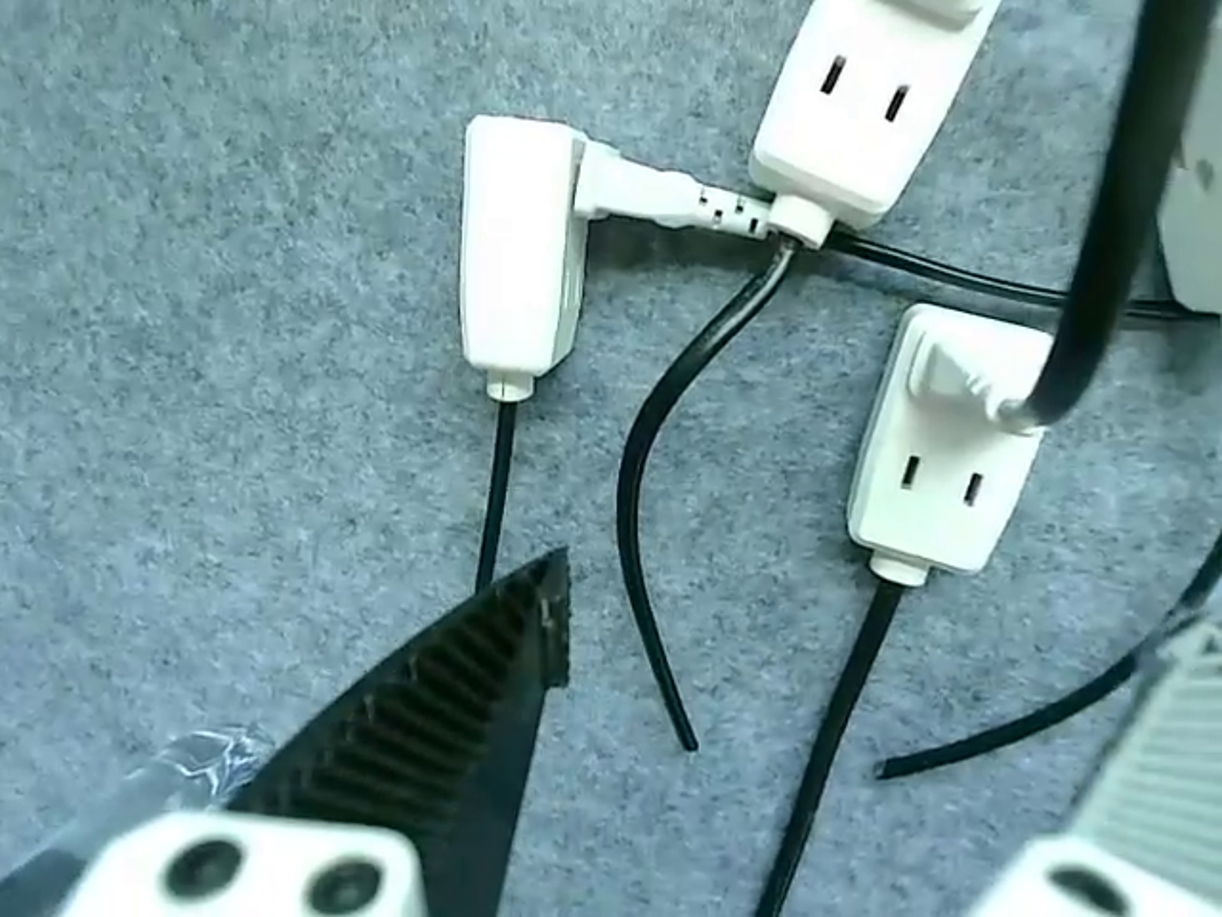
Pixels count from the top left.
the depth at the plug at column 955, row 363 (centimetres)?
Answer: Depth: 14.1 centimetres.
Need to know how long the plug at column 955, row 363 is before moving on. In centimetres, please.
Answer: Approximately 5.4 centimetres.
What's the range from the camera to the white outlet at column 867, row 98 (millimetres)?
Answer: 146 millimetres, roughly.
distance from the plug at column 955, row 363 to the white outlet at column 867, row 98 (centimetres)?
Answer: 4.7 centimetres or so.
